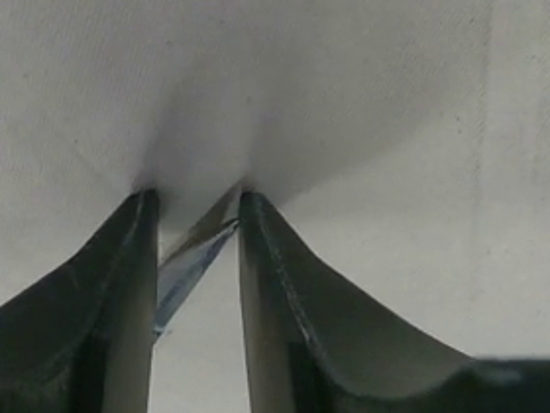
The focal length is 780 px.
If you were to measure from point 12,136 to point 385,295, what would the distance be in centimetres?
8.5

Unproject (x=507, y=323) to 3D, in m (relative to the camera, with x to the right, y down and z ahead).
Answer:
(0.051, 0.025, 0.181)

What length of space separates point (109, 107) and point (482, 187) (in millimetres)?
71

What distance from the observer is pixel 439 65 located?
12.9 centimetres

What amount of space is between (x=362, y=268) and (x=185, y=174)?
45 mm

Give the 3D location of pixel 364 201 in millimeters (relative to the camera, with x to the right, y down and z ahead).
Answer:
(17, -1, 150)

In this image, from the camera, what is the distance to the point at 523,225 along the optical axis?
15.8cm

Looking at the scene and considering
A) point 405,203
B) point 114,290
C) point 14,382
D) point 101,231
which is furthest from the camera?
point 405,203

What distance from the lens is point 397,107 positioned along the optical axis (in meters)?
0.134

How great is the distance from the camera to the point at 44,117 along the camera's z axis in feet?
0.421

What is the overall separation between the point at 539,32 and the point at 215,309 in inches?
3.39

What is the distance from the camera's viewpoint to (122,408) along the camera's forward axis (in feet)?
0.344

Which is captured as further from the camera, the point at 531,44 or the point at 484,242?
the point at 484,242

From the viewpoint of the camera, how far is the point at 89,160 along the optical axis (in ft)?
0.447

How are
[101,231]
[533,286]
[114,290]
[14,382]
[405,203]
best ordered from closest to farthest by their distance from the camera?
[14,382] → [114,290] → [101,231] → [405,203] → [533,286]

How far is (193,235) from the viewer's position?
152mm

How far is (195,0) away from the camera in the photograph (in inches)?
4.54

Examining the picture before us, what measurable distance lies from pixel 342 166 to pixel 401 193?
0.014 metres

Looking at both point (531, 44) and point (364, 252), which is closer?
point (531, 44)

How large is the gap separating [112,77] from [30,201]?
3.3 centimetres

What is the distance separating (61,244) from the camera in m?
0.151

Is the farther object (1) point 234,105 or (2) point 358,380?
(1) point 234,105

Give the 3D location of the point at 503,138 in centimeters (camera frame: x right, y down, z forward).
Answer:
(4.1, -1.2, 14.1)
